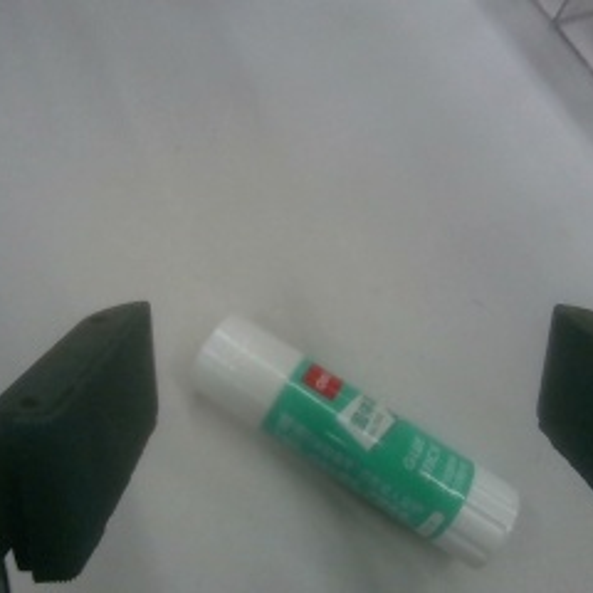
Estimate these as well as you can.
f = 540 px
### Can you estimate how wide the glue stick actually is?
about 0.024 m

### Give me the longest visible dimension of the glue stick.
about 0.095 m

